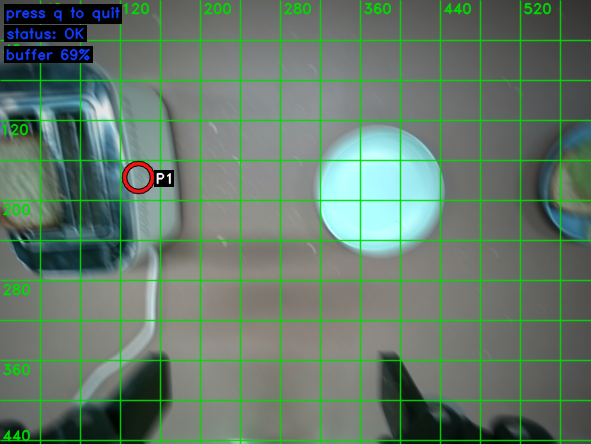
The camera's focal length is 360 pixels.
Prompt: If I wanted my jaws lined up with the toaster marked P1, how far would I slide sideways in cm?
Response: Left 18.4 cm.

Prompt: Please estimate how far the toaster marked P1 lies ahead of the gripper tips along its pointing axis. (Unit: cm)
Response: 27.9 cm.

